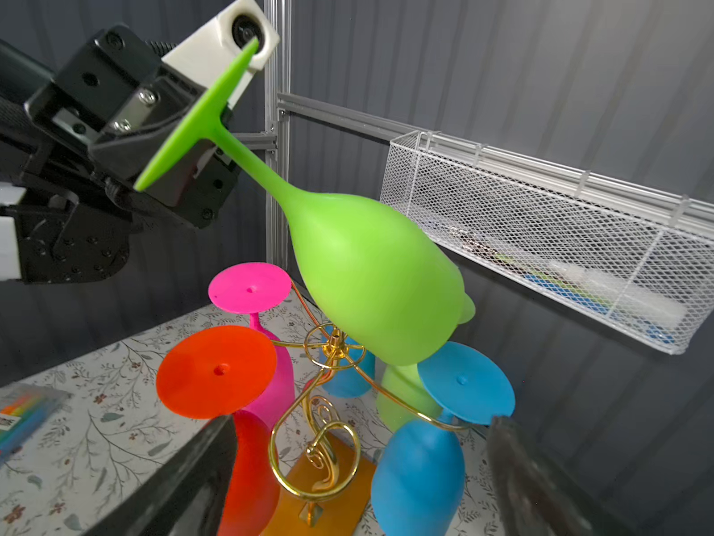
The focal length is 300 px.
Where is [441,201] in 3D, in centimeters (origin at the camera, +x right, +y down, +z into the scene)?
(12.3, -9.1, 43.1)

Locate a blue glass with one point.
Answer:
(418, 468)

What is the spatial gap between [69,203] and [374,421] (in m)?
0.53

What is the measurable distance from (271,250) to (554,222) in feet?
2.52

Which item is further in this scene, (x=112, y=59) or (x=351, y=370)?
(x=351, y=370)

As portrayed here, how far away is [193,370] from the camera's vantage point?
0.21 m

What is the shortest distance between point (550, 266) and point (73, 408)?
0.78 metres

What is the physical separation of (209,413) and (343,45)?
25.41 inches

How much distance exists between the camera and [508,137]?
0.44m

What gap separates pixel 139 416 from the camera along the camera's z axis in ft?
1.75

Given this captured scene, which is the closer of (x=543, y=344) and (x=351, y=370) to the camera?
(x=351, y=370)

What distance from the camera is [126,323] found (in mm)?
713

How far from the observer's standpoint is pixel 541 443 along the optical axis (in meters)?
0.55

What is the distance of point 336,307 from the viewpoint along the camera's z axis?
0.536 ft

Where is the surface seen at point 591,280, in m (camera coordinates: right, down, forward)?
(0.277, 0.013, 0.348)

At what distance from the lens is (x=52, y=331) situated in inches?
24.11

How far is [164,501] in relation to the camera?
0.06 meters

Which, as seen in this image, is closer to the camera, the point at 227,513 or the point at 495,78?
the point at 227,513
